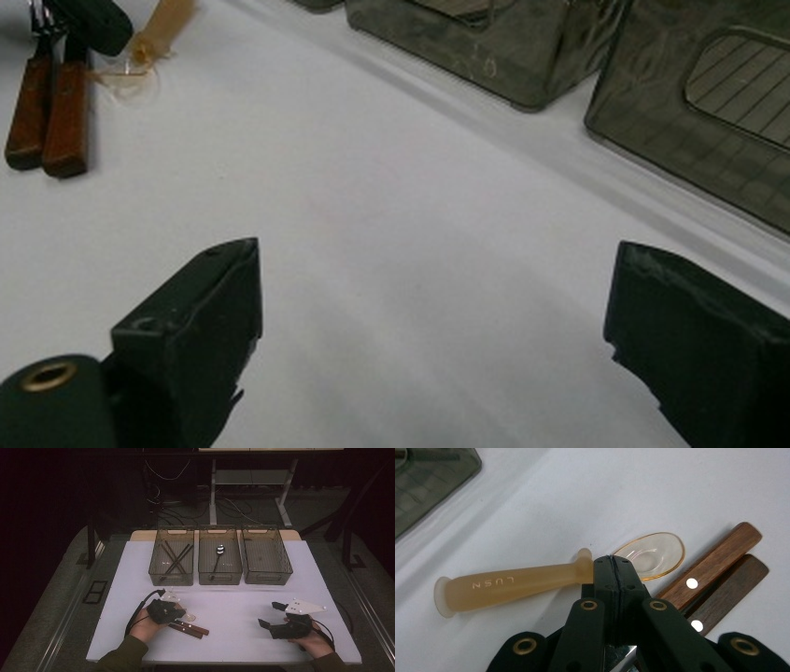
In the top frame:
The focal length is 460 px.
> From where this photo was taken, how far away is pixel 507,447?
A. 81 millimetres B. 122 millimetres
B
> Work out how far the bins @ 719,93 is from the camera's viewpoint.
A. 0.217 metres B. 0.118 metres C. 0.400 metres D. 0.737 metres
A
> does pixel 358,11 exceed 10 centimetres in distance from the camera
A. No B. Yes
B
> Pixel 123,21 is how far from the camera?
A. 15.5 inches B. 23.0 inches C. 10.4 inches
C
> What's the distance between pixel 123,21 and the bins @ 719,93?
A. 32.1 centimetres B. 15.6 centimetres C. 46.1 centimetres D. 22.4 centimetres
A
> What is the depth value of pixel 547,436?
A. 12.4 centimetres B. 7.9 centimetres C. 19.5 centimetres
A
